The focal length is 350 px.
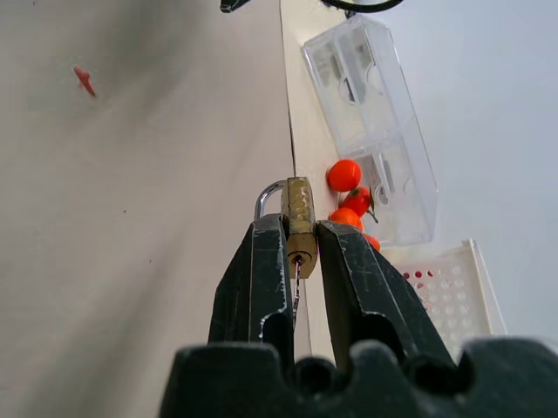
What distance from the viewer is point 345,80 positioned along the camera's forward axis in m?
0.446

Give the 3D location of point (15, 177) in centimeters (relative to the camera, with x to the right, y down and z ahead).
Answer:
(-10.8, -1.3, 14.0)

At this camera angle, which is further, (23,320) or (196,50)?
(196,50)

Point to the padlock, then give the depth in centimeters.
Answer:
(299, 228), 9.8 centimeters

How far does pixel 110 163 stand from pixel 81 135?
0.019m

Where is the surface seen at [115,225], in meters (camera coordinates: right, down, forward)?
(-0.082, 0.009, 0.174)

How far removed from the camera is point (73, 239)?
15.4cm

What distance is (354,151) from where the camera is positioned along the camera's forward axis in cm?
47.3

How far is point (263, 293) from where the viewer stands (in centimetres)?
6.4

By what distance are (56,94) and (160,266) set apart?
0.101 m

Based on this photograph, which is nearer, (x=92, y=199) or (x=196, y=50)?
(x=92, y=199)

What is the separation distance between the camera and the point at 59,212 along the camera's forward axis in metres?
0.152

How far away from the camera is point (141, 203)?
19.0 centimetres

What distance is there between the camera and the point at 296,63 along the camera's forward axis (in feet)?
1.429

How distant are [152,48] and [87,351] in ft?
0.604

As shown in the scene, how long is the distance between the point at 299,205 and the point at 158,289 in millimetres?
119

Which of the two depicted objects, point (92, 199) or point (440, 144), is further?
point (440, 144)

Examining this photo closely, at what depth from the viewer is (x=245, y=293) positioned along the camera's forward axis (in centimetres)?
6.4
